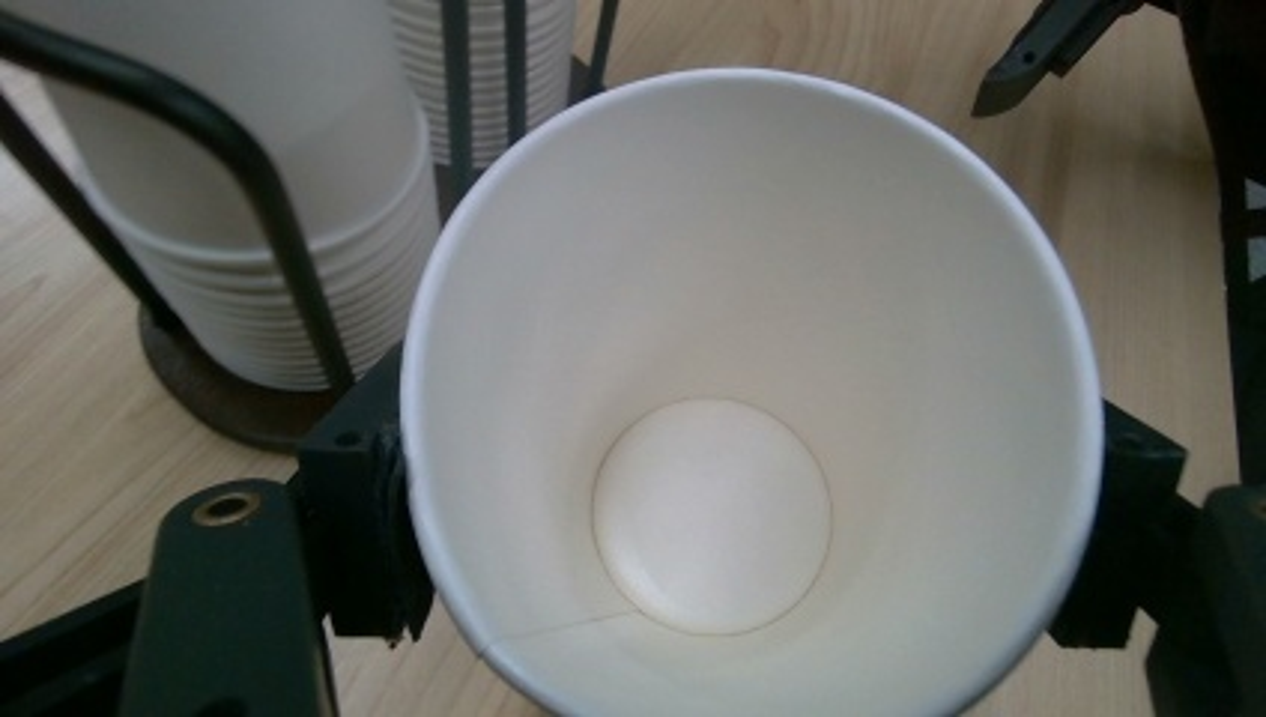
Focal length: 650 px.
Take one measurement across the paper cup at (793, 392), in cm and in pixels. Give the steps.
Physical size ≈ 7.3 cm
Edge pixels: (401, 392), (1097, 392)
Size in pixels = 1097 − 401 = 696 px
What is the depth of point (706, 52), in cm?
32.4
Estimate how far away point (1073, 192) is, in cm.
31.8
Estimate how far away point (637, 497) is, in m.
0.13
